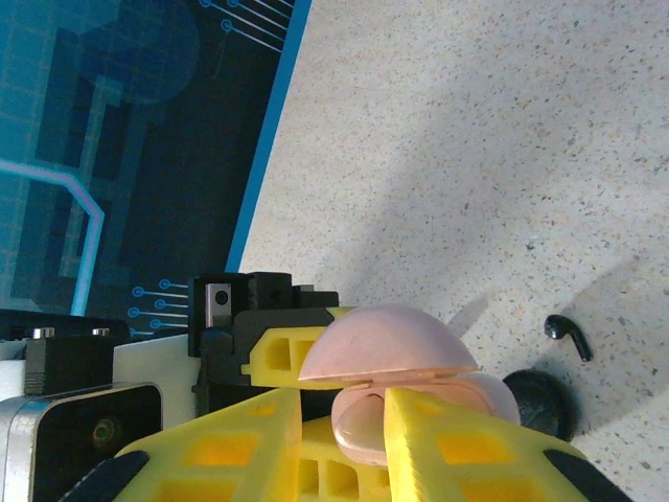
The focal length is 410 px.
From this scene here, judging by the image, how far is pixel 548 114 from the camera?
28.3 cm

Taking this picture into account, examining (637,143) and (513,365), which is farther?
(513,365)

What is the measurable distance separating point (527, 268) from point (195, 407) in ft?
0.741

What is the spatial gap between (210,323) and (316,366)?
0.257 feet

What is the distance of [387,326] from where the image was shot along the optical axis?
9.3cm

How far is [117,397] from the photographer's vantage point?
0.119 m

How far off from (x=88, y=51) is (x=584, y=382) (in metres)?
0.682

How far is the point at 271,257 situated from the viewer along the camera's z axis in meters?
0.585

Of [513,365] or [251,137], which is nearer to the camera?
[513,365]

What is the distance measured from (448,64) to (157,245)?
528 mm

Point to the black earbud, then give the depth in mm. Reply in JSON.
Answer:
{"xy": [574, 333], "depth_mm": 244}

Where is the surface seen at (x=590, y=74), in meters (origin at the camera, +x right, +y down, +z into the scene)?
(0.166, -0.118, 0.264)

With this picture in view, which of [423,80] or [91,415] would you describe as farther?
[423,80]

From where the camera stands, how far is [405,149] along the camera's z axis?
1.299ft

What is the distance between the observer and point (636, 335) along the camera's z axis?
22.2 centimetres

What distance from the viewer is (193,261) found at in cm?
71.7

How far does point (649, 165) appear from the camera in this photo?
9.05 inches

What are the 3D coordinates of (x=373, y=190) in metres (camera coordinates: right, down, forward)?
(0.039, -0.067, 0.425)
